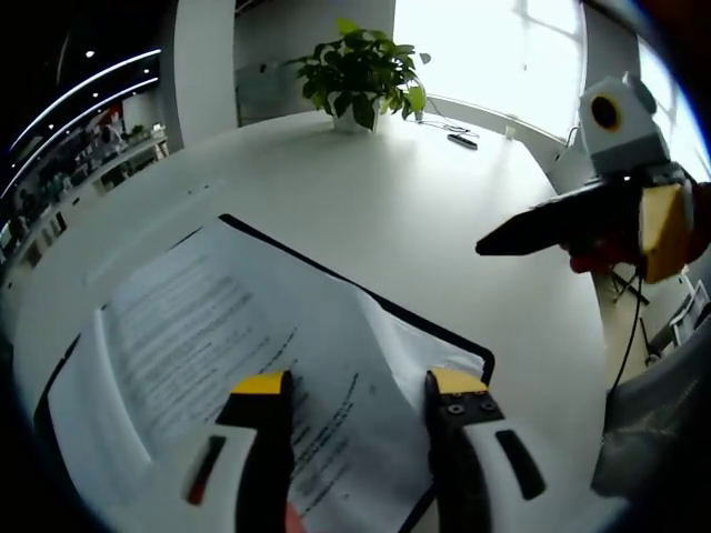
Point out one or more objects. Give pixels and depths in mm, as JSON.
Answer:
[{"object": "text", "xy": [327, 432], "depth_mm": 96}]

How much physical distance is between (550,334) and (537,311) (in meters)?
0.027

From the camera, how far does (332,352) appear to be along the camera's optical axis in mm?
131

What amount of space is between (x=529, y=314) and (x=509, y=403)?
0.088m

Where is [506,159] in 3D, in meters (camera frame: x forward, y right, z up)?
(0.579, 0.466, 0.340)

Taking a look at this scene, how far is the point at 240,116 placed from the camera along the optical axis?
101.22 inches

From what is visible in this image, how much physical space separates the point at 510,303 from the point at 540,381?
0.076 metres

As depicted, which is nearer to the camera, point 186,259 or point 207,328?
point 207,328

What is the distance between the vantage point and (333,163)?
0.385 metres

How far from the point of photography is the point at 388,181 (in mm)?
335

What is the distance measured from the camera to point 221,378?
11.1 centimetres

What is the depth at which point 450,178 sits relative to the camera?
0.371 meters

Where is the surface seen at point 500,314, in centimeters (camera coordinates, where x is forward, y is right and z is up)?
(16.7, 11.8, -4.0)

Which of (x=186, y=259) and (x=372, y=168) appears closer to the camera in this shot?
(x=186, y=259)

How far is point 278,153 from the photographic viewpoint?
437mm

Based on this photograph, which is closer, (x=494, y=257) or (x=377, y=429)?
(x=377, y=429)

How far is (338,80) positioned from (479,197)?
45.9cm

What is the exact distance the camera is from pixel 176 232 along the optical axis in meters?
0.231
